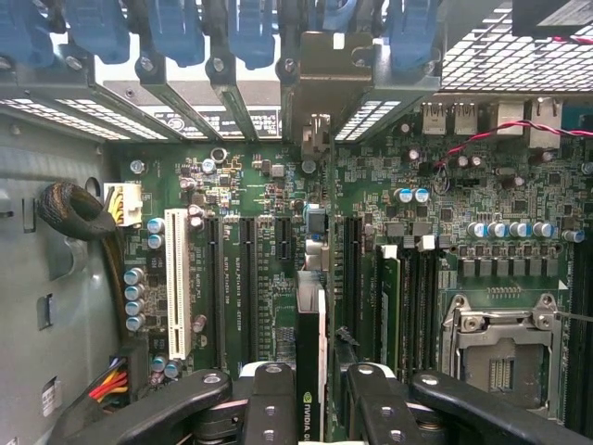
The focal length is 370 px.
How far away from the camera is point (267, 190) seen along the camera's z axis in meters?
0.216

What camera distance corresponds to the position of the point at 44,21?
0.313ft

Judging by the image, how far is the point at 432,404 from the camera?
3.64 inches

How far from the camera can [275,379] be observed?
101mm

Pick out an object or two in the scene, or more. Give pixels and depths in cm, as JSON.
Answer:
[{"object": "green motherboard", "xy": [241, 185], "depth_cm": 21.5}, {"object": "gpu", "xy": [312, 342], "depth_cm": 12.9}, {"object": "empty CPU socket", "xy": [500, 342], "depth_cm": 22.4}]

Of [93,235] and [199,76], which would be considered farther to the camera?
[93,235]

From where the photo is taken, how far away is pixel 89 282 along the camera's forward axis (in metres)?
0.193

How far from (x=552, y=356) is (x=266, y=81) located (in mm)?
243

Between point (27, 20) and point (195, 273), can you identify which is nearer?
point (27, 20)

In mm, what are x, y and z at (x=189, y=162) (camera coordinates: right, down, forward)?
(-62, -37, 213)

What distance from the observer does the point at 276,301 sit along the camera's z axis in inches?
8.70

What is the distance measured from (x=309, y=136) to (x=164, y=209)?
0.341 feet

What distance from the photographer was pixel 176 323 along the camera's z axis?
8.18 inches

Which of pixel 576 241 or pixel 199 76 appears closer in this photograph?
pixel 199 76

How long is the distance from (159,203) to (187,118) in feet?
0.257

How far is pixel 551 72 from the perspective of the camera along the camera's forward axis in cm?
15.3

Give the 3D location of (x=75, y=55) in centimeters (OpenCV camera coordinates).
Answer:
(-6.2, -4.8, 10.1)

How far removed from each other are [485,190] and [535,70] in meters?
0.082
